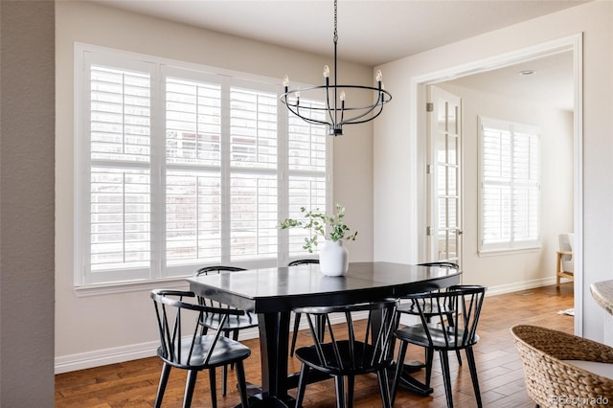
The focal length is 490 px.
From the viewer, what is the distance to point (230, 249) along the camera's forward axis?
4.52 metres

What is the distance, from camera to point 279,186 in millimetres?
4852

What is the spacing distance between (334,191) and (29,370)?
171 inches

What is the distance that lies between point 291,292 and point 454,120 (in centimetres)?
369

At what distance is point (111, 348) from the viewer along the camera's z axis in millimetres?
3949

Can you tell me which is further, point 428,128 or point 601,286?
point 428,128

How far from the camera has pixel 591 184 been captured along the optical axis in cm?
376

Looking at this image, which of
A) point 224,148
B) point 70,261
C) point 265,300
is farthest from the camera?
point 224,148

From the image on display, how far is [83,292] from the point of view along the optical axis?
12.5 feet

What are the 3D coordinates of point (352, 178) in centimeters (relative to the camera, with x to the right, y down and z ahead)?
(52, -28, 550)

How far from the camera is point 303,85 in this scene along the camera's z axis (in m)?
5.12

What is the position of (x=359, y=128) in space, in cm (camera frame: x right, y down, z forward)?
(60, -85, 556)

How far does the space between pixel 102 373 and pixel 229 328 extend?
49.9 inches

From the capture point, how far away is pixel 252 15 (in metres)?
4.08

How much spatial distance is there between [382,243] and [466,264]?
1841mm

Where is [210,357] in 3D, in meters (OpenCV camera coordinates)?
(-0.48, 0.77, 2.48)

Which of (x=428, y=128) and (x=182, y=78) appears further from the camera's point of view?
(x=428, y=128)

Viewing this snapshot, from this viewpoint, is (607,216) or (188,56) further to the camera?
(188,56)

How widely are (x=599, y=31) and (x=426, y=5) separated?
130cm

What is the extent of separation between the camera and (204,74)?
4391 millimetres

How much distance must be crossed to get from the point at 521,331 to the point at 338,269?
1.67 metres

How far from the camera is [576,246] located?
12.6 ft

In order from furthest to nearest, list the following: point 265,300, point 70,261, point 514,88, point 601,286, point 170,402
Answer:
1. point 514,88
2. point 70,261
3. point 170,402
4. point 265,300
5. point 601,286
